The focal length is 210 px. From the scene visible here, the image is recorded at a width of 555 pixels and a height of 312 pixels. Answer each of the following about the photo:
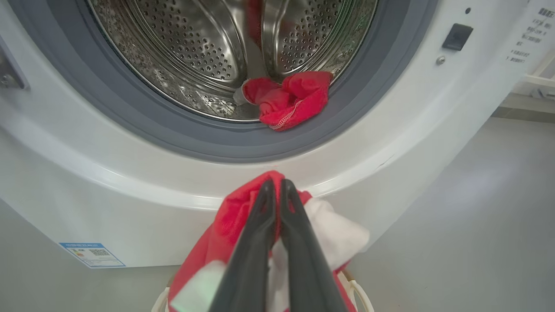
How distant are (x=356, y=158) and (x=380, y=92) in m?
0.10

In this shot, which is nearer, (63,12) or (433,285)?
(63,12)

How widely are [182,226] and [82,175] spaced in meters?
0.15

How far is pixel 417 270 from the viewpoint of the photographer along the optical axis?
0.47 m

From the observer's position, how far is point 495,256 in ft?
1.69

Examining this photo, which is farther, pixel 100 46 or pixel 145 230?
pixel 145 230

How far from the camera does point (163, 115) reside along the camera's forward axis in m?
0.25

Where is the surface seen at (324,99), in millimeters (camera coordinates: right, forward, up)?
(60, 261, 64)

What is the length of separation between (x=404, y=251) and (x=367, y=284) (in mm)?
138

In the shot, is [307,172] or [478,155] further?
[478,155]

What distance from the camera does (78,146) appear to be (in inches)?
9.27

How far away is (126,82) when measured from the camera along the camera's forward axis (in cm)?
22.6

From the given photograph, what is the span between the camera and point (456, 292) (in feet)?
1.45

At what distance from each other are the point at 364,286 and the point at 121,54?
574mm

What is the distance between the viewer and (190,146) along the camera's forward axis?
0.26 metres

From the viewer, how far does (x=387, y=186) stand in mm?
311

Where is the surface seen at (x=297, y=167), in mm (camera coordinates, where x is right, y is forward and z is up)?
(29, 292, -23)

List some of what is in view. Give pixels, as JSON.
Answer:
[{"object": "fabric", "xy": [225, 234]}]
